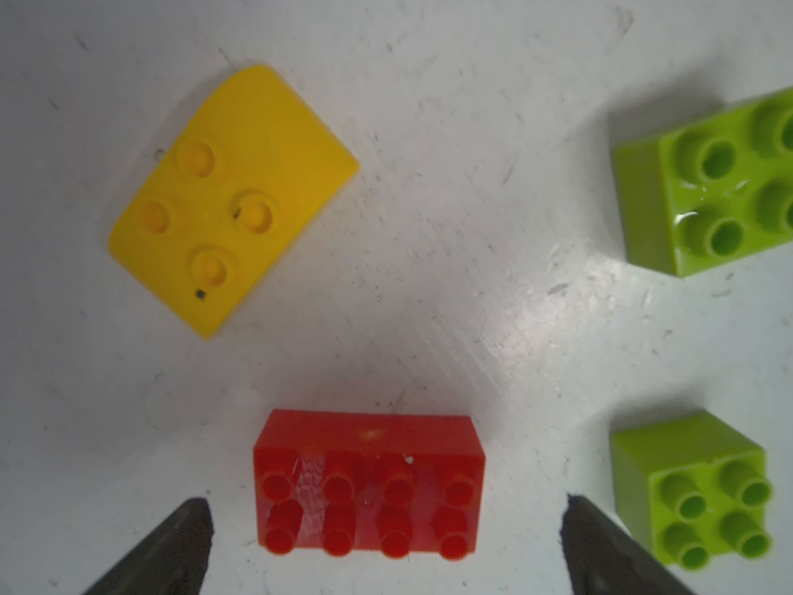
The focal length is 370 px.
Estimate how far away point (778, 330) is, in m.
0.11
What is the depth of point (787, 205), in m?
0.09
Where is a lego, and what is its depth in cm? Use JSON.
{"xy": [256, 163], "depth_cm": 8.3}
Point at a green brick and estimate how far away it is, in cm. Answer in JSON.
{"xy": [691, 484], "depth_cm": 10.1}
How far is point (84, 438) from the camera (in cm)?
12.1
